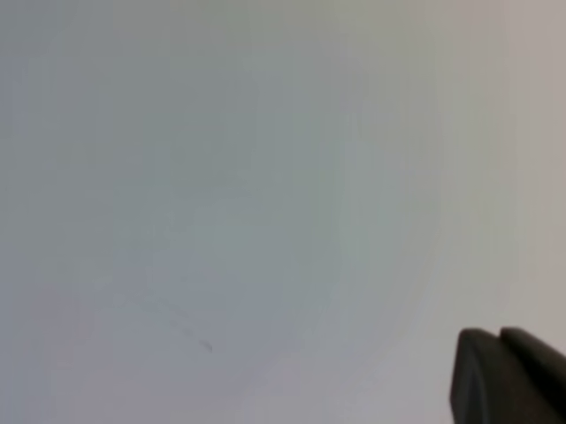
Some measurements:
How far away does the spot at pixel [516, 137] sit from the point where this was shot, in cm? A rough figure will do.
39
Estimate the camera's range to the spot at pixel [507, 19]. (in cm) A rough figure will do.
37
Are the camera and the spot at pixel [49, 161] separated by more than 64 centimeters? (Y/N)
N
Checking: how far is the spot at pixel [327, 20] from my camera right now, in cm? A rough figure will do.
36
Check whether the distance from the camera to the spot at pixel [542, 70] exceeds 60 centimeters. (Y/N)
N
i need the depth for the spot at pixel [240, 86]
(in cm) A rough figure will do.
37
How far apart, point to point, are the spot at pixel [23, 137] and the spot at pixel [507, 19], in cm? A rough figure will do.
34
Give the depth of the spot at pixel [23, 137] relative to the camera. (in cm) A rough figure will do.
36
